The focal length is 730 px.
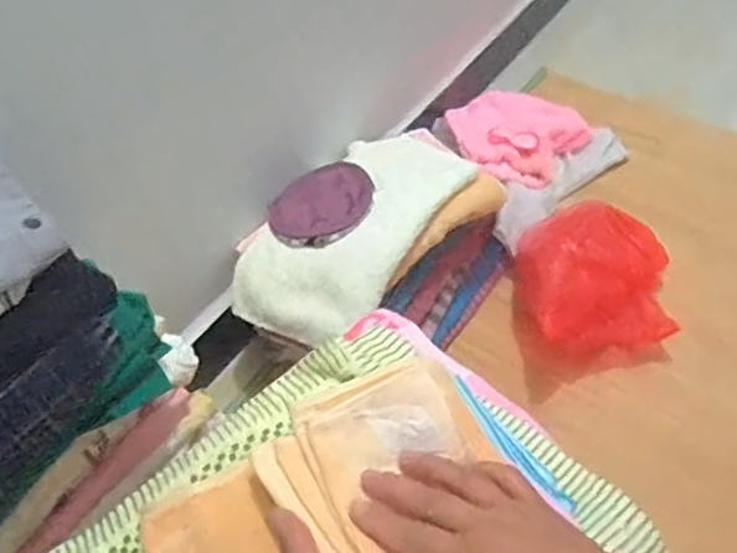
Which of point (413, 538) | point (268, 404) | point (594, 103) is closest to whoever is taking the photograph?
point (413, 538)

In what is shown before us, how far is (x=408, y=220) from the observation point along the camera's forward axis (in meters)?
0.867

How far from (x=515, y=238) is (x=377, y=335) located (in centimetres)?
44.9

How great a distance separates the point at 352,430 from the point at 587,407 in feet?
1.877

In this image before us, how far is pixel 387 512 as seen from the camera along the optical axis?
1.385ft

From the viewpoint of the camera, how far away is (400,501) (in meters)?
0.424

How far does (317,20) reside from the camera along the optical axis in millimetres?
1328

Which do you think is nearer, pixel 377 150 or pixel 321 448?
pixel 321 448

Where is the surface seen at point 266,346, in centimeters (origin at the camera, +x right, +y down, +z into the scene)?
(-14.4, 9.9, 102.6)

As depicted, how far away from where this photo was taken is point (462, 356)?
99.5 centimetres

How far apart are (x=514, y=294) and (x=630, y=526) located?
543 mm

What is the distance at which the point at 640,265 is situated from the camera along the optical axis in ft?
3.051

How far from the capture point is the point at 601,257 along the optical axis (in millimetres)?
916

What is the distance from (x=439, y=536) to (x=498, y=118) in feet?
2.931

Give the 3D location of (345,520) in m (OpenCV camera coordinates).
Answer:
(-0.013, 0.142, 0.426)

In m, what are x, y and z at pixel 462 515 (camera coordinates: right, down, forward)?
(0.052, 0.134, 0.408)

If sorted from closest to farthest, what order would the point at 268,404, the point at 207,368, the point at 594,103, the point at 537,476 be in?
the point at 537,476 → the point at 268,404 → the point at 207,368 → the point at 594,103

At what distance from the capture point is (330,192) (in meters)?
0.927

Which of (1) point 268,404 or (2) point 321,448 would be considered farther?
(1) point 268,404

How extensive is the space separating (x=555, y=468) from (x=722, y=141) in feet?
2.925

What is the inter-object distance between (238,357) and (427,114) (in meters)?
0.541

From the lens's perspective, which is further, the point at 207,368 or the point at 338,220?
the point at 207,368

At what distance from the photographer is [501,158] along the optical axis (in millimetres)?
1145
